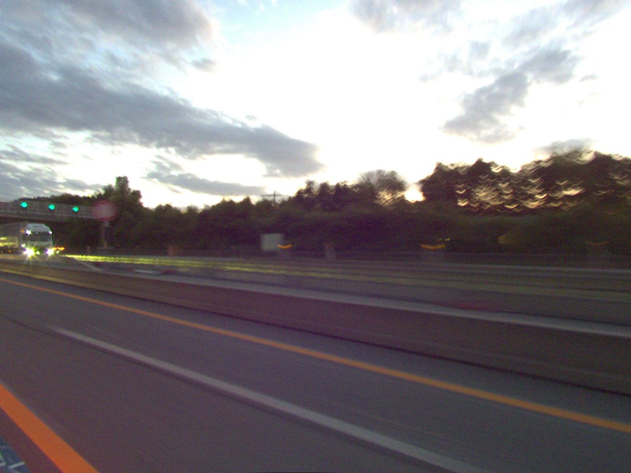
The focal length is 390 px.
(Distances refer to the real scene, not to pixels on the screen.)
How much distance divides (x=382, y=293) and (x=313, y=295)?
6.31 ft

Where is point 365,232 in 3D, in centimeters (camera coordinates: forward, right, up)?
(3830, 484, 35)

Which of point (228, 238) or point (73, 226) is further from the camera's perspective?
point (73, 226)

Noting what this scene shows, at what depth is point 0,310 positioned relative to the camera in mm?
8258

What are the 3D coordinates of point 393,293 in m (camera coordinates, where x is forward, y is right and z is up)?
(10.87, 2.12, -1.50)

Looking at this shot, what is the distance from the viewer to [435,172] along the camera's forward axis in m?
50.8

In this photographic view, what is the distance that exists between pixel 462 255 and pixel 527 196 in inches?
862

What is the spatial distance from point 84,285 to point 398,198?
47.0 m

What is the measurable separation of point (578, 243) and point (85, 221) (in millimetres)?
76282

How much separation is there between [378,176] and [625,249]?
114 ft

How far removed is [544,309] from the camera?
8.25m

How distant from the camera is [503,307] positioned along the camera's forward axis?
866 centimetres

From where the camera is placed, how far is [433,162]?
166ft

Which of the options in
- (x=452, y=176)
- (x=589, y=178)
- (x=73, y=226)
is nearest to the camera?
(x=589, y=178)

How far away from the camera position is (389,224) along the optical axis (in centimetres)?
3711

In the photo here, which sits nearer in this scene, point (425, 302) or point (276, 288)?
point (425, 302)

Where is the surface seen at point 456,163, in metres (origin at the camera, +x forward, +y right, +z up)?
(51.62, 18.09, 9.17)

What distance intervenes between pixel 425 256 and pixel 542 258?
7515 mm

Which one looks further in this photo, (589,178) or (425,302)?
(589,178)

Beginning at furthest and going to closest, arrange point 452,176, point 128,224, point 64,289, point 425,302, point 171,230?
point 128,224, point 171,230, point 452,176, point 64,289, point 425,302

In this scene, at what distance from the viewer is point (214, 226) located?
170 ft

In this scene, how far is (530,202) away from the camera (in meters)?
44.1

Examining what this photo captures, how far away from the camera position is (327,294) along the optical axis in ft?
36.7
